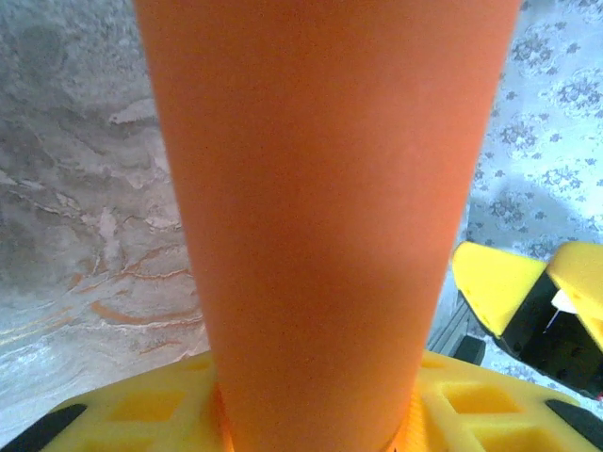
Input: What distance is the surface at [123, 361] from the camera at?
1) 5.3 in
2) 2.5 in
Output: 1)
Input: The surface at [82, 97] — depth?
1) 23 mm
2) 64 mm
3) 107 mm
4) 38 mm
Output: 3)
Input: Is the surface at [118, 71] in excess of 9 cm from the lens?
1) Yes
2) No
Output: 1)
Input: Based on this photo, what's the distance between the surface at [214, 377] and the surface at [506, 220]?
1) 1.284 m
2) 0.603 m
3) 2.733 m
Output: 2)
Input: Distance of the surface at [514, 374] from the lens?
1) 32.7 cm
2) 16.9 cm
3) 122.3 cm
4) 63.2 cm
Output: 4)
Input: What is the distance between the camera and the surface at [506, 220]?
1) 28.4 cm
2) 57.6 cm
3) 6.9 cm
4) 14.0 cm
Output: 2)
